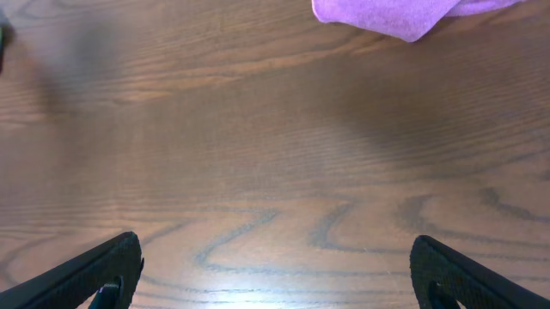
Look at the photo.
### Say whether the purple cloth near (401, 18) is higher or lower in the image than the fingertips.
higher

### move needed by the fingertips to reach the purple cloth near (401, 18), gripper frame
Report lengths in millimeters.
right: 134; up: 80; forward: 251

